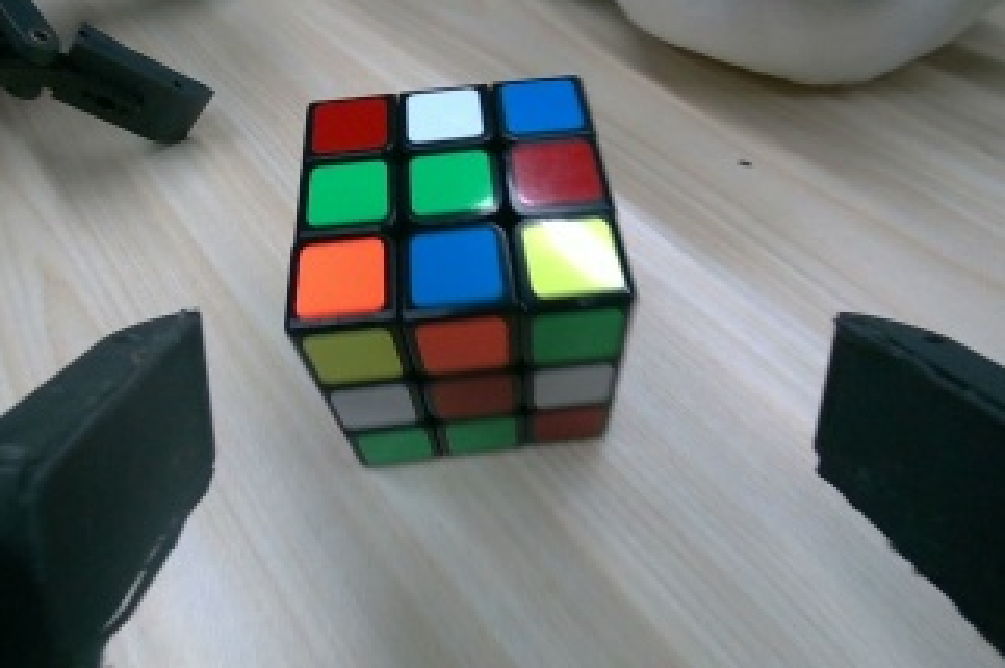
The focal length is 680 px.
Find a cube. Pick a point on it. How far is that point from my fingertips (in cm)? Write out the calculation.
Where the fingertips would meet: pixel (508, 332), depth ≈ 11.2 cm
Cube: pixel (463, 285), depth ≈ 10.8 cm
Forward = object depth - fingertip depth = 10.8 - 11.2 = -0.4 cm
Right of the fingertips ≈ -0.7 cm
Down from the fingertips ≈ -0.8 cm
Total distance = √(forward² + right² + down²) = √((-0.4)² + (-0.7)² + (-0.8)²) = 1.1 cm
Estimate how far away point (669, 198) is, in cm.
19.1
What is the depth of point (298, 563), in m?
0.140
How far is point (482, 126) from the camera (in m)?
0.128
